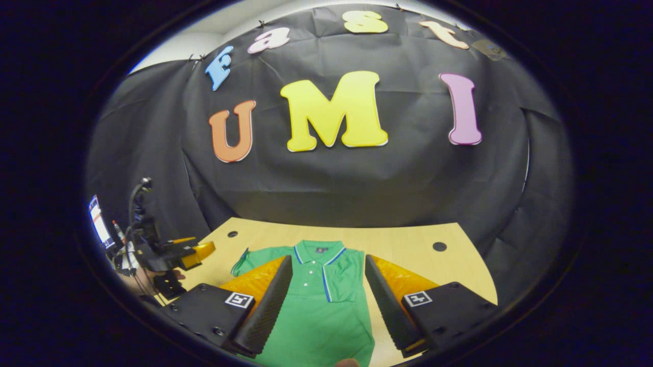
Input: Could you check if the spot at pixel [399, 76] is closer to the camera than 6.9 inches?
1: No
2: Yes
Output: 1
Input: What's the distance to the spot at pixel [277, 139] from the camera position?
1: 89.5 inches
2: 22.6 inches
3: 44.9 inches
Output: 2
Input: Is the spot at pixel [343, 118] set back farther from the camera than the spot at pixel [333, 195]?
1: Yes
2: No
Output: 2
